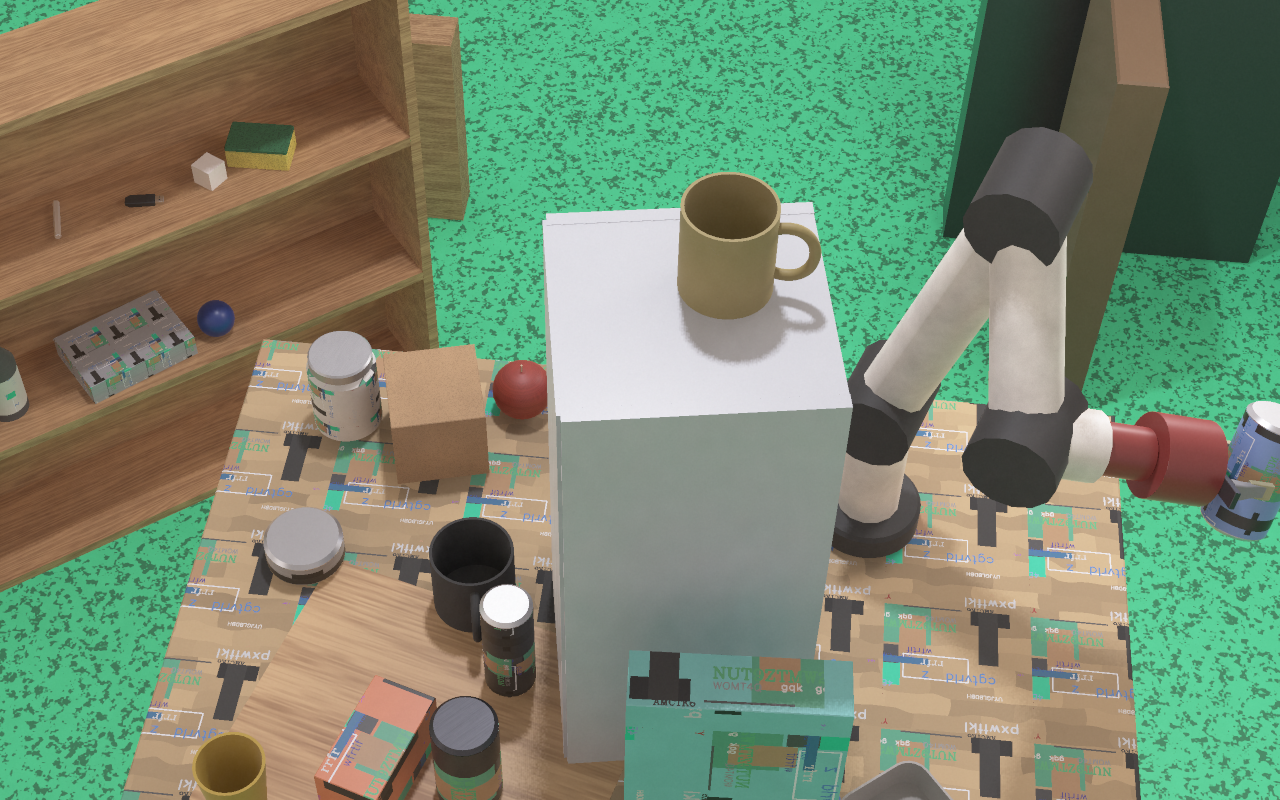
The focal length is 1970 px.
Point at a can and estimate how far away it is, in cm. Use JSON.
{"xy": [466, 750], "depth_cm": 184.6}
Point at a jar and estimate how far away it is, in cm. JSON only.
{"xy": [344, 386], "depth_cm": 216.9}
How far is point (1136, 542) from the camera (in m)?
3.175
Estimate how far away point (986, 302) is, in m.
1.831
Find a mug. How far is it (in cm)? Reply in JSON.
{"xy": [468, 563], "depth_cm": 212.5}
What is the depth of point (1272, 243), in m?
3.625
